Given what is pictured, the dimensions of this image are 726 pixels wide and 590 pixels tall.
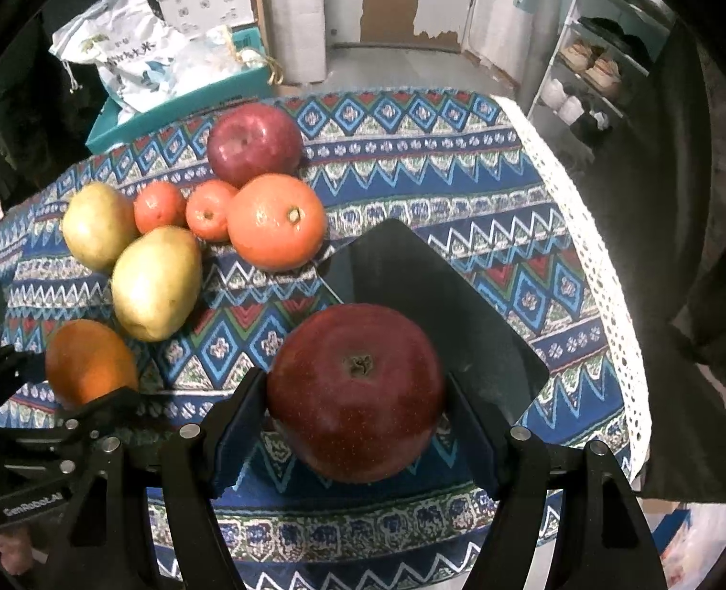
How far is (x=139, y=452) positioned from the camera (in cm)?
5.8

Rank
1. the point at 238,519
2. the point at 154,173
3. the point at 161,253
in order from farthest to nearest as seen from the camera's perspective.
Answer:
the point at 154,173 > the point at 161,253 > the point at 238,519

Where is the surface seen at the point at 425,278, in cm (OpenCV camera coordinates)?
(4.0, -1.1, 18.7)

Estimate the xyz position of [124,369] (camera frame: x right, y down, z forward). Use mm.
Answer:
(-129, 40, 118)

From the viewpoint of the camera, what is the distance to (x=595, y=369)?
0.16 metres

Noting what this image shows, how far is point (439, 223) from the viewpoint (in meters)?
0.21

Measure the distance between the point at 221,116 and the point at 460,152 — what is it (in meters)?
0.24

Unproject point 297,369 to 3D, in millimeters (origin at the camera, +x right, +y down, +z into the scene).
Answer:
(-21, 24, 93)

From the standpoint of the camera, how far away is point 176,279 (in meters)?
0.14

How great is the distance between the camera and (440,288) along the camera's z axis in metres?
0.18

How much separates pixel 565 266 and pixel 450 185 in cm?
11.5

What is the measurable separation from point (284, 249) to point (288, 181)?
43 mm

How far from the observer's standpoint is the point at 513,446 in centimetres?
6.5

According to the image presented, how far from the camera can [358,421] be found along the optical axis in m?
0.08

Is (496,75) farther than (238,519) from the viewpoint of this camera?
Yes

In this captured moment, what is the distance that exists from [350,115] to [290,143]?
3.70 inches

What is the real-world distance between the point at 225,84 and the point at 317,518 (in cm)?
52.7

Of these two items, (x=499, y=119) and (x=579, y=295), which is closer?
(x=579, y=295)

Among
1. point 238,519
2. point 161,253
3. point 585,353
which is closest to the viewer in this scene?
point 238,519

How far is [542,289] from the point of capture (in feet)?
0.61

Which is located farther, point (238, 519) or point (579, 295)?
point (579, 295)

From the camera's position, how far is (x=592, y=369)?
0.520ft

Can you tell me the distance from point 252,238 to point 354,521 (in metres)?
0.17
